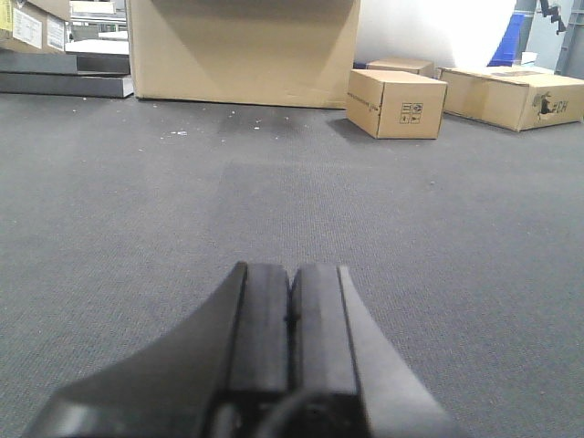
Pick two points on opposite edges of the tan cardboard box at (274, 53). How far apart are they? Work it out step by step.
Real size ~ 43.2 cm
Endpoints: (130, 53), (353, 53)
Apparent size = 353 - 130 = 223 px
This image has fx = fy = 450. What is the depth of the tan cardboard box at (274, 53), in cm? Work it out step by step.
Distance from the camera = focal length * real size / apparent size = 450 * 43.2 / 223 = 87.2 cm
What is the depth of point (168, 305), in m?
0.318
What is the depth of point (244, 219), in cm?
44.9
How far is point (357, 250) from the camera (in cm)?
40.7
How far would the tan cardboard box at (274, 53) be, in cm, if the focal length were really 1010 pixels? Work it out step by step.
Distance from the camera = focal length * real size / apparent size = 1010 * 43.2 / 223 = 195.7 cm
